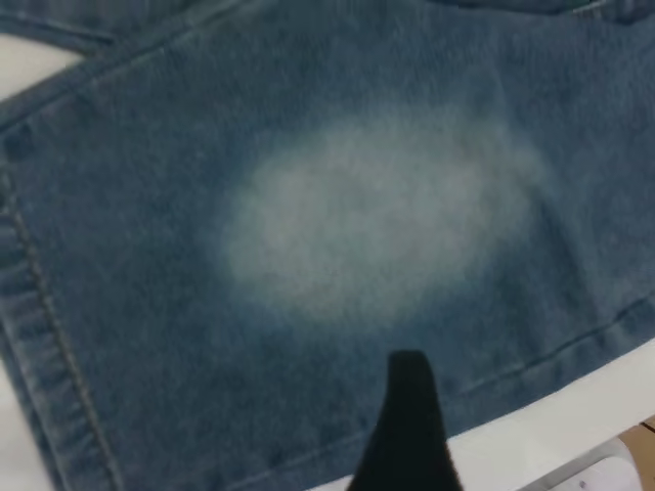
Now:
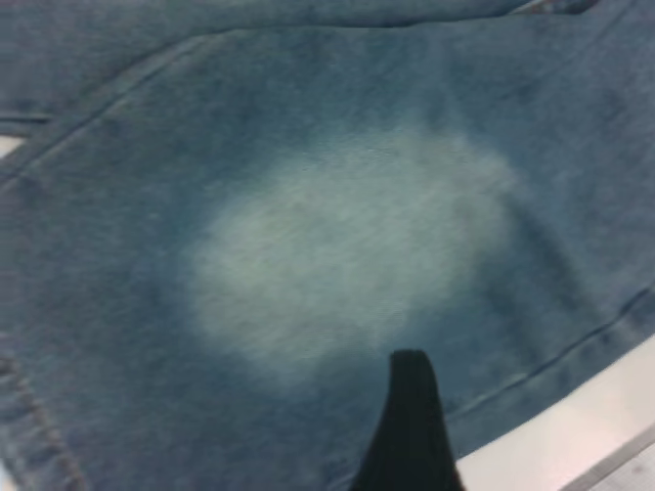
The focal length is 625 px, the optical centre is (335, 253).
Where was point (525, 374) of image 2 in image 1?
[523, 365]
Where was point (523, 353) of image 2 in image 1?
[524, 344]
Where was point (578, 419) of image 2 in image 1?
[563, 415]
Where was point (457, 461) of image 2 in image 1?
[451, 443]
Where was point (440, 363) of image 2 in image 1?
[447, 342]
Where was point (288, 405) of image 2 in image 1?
[300, 361]
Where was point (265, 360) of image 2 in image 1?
[284, 315]
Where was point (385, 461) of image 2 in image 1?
on the gripper
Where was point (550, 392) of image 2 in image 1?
[542, 385]
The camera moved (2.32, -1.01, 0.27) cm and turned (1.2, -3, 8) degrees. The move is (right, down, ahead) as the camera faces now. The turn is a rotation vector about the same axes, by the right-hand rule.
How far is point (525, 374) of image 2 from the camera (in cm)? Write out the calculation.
In image 1: (523, 365)
Lens distortion: small
Without the rotation = (523, 365) rotated by (-1.2, 3, -8) degrees = (575, 350)
Disparity in x = 575 - 525 = 50 px
Pixels from centre = 575 - 335 = 240 px
Depth = (focal length * move right - pixels from centre * move ahead) / disparity = (625 * 2.32 - 240 * 0.27) / 50 = (1450 - 64.8) / 50 = 1385.2 / 50 = 27.7 cm
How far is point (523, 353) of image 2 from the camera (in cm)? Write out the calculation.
In image 1: (524, 344)
Lens distortion: small
Without the rotation = (524, 344) rotated by (-1.2, 3, -8) degrees = (573, 329)
Disparity in x = 573 - 523 = 50 px
Pixels from centre = 573 - 335 = 238 px
Depth = (focal length * move right - pixels from centre * move ahead) / disparity = (625 * 2.32 - 238 * 0.27) / 50 = (1450 - 64.26) / 50 = 1385.74 / 50 = 27.7 cm
